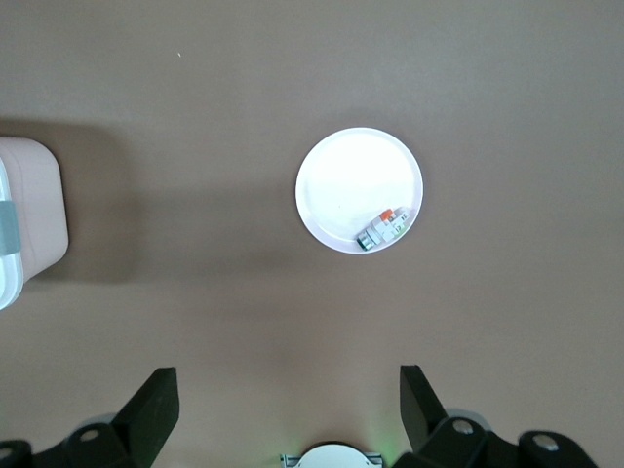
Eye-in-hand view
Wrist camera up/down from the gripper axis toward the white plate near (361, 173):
up
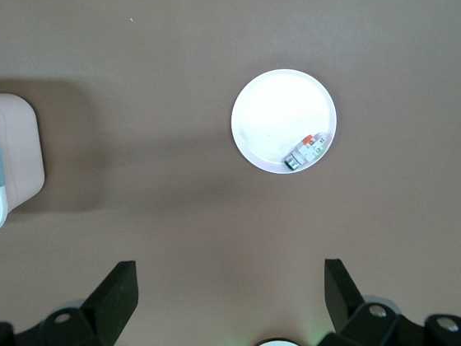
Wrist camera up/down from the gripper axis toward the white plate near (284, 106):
up
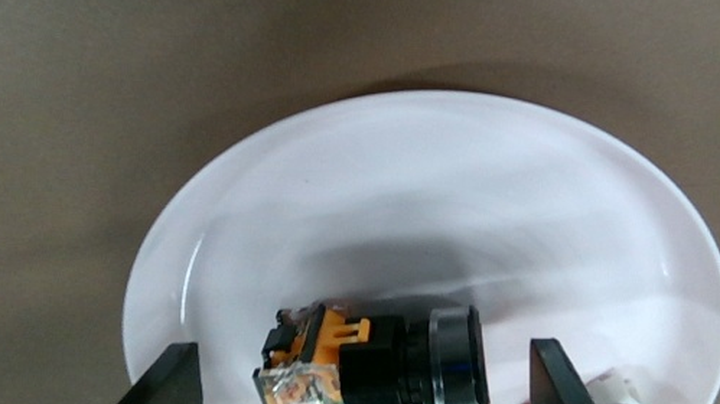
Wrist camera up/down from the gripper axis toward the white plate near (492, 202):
up
